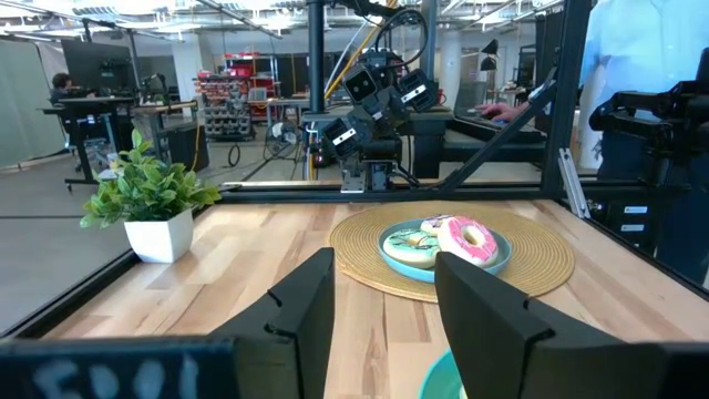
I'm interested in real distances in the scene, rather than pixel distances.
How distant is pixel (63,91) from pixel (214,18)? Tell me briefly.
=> From pixel (214,18) to pixel (63,91) it is 1.51 meters.
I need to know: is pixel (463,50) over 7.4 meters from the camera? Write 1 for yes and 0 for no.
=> 0
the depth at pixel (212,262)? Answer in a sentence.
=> Seen from the camera, pixel (212,262) lies at a depth of 0.43 meters.
